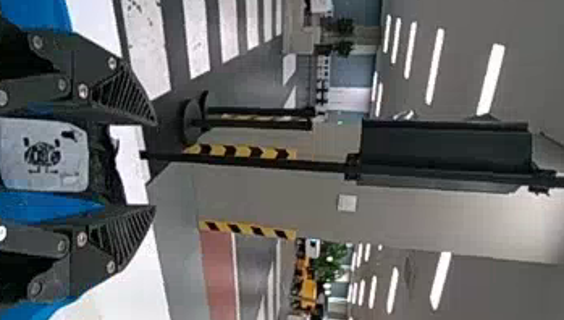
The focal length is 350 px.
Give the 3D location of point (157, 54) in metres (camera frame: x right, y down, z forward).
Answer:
(-0.738, -0.627, 2.041)

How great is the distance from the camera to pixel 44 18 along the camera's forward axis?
0.858ft

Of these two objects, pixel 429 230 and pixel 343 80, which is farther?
pixel 343 80

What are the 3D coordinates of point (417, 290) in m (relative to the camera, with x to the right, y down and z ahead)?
(2.301, 2.219, 5.992)

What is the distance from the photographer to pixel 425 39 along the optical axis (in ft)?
21.900

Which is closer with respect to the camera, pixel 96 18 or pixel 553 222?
pixel 96 18

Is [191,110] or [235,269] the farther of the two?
[235,269]

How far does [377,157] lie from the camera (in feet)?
5.296

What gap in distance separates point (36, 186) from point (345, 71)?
1159.0 centimetres

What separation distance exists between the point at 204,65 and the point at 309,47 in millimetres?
4750

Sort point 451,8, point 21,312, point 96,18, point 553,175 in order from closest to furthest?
point 21,312, point 96,18, point 553,175, point 451,8

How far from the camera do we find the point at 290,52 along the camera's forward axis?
276.49 inches

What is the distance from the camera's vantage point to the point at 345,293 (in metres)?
10.810

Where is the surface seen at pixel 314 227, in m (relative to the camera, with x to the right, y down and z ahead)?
(0.243, 0.515, 2.689)

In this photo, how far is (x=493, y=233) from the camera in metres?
2.458

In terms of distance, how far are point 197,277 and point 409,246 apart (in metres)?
1.731

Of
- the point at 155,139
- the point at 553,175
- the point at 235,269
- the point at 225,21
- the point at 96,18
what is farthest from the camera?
the point at 235,269

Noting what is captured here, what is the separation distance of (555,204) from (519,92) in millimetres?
1450

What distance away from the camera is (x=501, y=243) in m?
2.477

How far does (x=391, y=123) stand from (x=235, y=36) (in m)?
2.426

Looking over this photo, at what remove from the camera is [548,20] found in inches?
118.61

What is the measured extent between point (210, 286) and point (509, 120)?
3.288 meters

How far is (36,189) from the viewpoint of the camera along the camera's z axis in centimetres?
26.3
